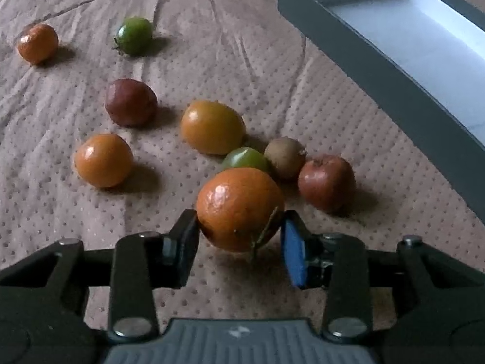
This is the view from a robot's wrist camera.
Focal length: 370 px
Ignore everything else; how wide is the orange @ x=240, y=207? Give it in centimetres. 3.6 cm.
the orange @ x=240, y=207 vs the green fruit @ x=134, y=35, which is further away The green fruit.
